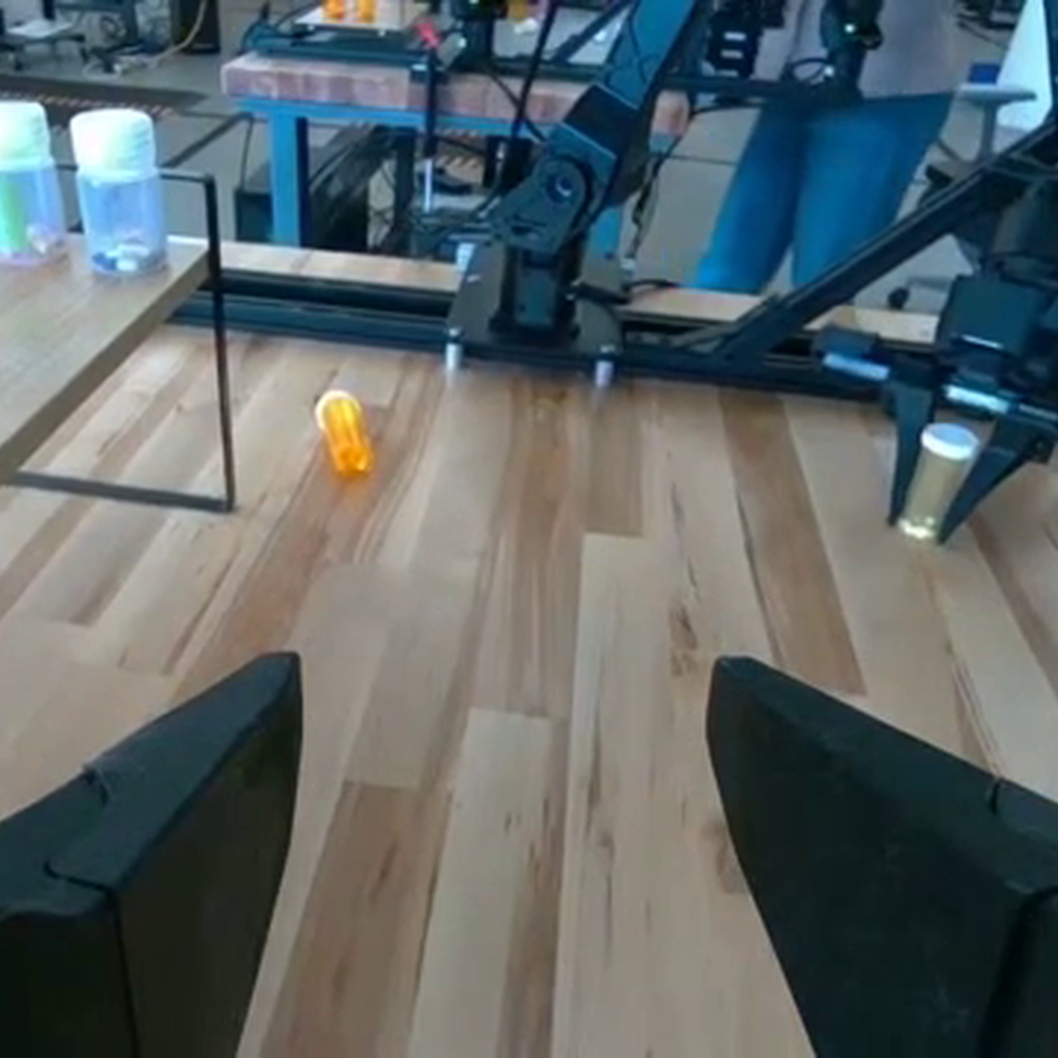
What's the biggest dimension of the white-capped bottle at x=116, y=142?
around 6.7 cm
